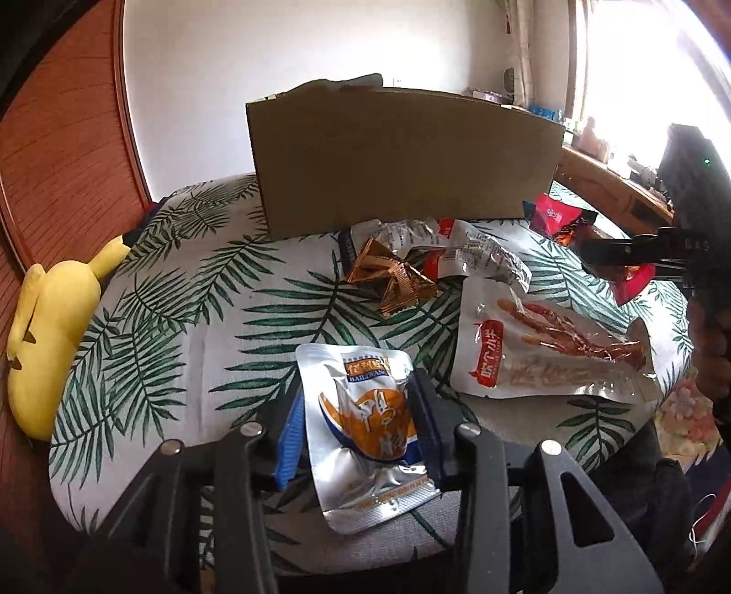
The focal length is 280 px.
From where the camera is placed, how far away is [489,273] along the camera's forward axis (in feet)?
0.585

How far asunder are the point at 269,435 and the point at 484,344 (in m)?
0.112

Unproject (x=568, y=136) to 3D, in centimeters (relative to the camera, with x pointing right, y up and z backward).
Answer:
(124.2, 102.0, -113.7)

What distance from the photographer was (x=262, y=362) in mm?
145

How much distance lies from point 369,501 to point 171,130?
87.62 inches

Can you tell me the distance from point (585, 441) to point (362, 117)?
24.8 cm

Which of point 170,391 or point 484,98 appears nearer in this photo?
point 170,391

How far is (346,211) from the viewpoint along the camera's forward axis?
0.745 ft

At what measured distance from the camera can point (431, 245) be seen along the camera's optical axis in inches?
7.93

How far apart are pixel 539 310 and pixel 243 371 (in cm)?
17.7

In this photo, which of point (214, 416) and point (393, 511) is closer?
point (393, 511)

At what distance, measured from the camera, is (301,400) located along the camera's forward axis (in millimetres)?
100

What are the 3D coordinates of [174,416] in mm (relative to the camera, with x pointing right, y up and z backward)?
(-101, -60, -117)

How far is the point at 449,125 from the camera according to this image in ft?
0.600

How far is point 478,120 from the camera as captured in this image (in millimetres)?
181

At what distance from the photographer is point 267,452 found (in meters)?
0.069

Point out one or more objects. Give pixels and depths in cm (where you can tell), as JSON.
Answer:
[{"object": "open cardboard box", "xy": [402, 160], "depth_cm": 20.1}, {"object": "flat white pack", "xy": [539, 357], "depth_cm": 12.6}, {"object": "yellow plush", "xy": [50, 329]}, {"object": "palm-leaf cloth", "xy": [183, 320], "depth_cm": 16.5}]

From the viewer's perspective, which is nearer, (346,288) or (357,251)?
(346,288)
